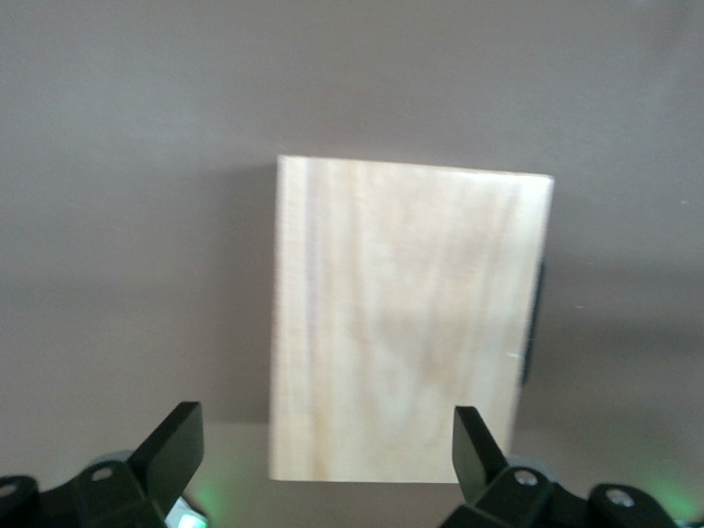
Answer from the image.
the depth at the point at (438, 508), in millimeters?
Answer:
735 mm
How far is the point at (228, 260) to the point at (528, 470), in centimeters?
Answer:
56.5 cm
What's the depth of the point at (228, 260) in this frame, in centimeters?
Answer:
62.0 cm
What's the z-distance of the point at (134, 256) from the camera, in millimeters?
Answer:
610 mm
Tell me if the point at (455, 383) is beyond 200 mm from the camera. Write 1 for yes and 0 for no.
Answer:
1
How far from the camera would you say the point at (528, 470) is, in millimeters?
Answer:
108 mm
